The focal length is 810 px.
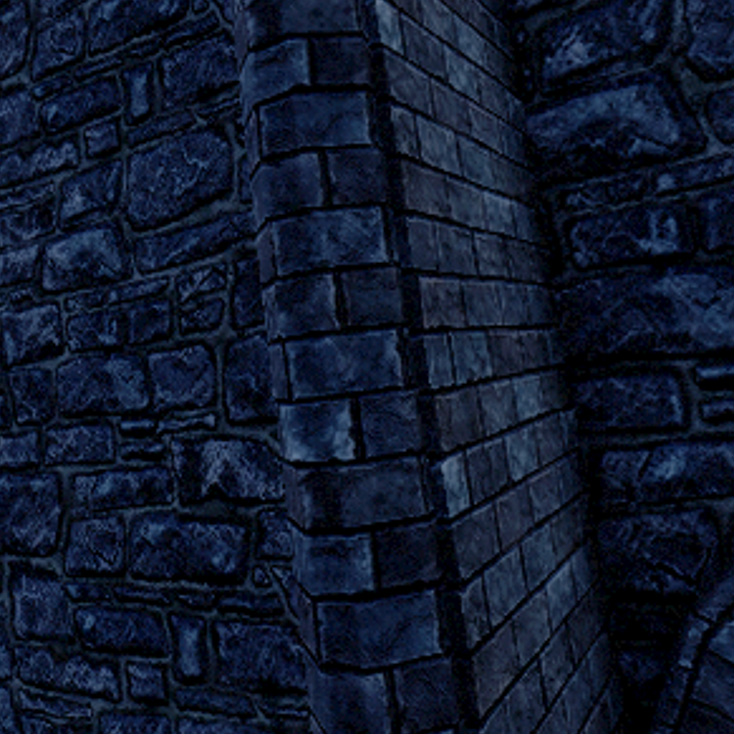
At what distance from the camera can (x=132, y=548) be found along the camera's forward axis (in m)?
5.31

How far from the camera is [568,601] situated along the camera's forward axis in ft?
11.2

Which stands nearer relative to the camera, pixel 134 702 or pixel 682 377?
pixel 682 377

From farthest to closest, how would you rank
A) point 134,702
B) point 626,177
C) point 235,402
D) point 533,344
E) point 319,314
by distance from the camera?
point 134,702 → point 235,402 → point 626,177 → point 533,344 → point 319,314

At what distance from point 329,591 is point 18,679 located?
440 centimetres

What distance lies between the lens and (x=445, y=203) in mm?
2815

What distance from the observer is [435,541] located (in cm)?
250

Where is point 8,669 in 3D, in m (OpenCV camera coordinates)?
(-2.54, 2.08, 5.92)

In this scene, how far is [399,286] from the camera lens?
2.50 metres

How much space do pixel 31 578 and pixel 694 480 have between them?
4400 millimetres

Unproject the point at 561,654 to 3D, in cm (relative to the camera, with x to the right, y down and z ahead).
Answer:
(70, 102, 324)

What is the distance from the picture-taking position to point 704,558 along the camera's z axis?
146 inches

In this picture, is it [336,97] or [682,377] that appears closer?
[336,97]

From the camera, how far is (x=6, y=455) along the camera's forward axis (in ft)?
19.3

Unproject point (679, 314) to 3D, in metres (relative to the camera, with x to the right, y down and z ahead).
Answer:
(1.37, -0.26, 3.67)

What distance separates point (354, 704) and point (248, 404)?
2.57 metres

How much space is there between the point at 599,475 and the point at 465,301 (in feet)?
4.70

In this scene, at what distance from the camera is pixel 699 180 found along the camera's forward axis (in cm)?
358

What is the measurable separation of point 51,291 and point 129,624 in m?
2.28

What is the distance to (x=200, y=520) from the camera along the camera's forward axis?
5027mm

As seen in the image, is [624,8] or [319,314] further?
[624,8]

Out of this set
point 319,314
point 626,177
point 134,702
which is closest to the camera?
point 319,314

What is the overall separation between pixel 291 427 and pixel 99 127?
375 cm
